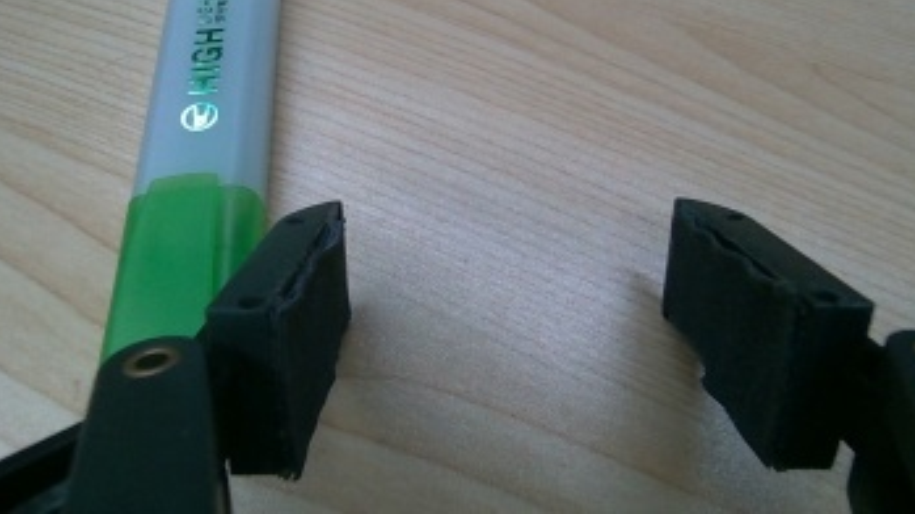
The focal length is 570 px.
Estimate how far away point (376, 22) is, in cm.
14.8
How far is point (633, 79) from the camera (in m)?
0.14
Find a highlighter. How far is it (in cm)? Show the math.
Position in the image: (195, 229)
Edges: (144, 137), (268, 161)
Apparent size = sqrt((268 - 144)^2 + (161 - 137)^2) = 126 px
Physical size ≈ 2.4 cm
Depth = focal length * physical size / apparent size = 570 * 2.4 / 126 = 10.9 cm
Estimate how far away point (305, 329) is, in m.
0.07
